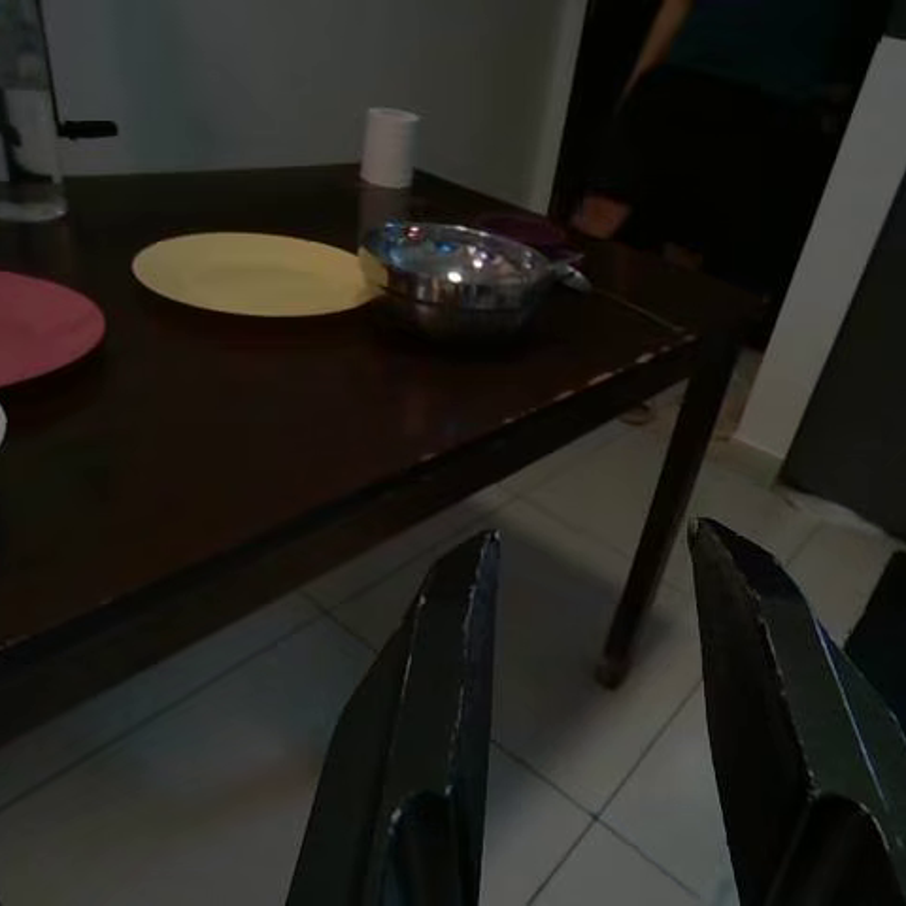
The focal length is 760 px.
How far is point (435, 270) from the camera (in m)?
0.663
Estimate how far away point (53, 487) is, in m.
0.386
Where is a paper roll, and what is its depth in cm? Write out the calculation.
Pixel: (387, 165)
Edge pixels: (363, 145), (412, 150)
Size in pixels = √((412 - 363)² + (150 - 145)²) = 49 px
Actual size ≈ 6.8 cm
Depth = focal length × actual size / size in pixels = 760 × 6.8 / 49 = 105.5 cm
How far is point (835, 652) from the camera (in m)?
0.078
